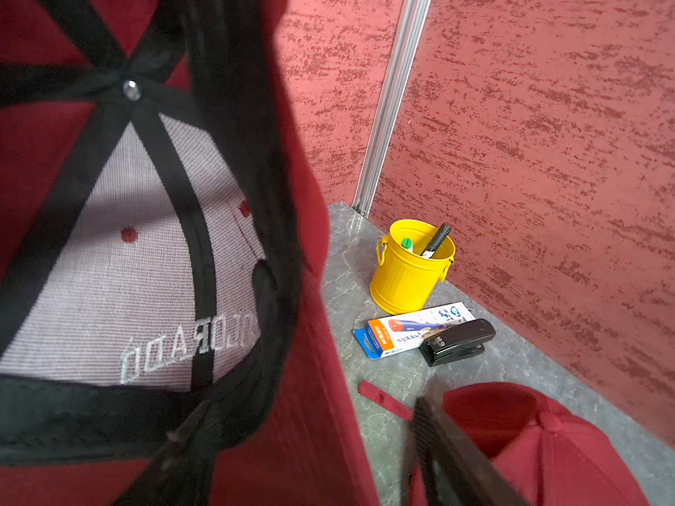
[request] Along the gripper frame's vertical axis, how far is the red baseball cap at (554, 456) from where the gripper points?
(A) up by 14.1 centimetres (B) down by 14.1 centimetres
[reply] (B) down by 14.1 centimetres
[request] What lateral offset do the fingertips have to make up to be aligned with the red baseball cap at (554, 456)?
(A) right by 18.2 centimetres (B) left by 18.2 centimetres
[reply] (A) right by 18.2 centimetres
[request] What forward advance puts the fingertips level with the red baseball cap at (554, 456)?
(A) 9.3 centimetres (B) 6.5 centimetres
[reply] (B) 6.5 centimetres
